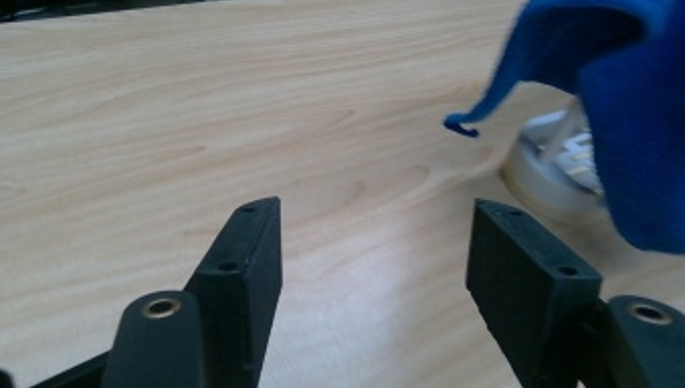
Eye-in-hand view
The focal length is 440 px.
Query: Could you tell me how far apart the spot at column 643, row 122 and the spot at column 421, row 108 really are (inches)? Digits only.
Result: 5.7
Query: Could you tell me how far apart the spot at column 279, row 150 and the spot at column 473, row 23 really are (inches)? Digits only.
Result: 9.7
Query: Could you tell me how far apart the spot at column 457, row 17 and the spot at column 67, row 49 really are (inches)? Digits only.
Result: 12.6
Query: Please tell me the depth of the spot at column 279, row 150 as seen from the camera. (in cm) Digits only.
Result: 26.0
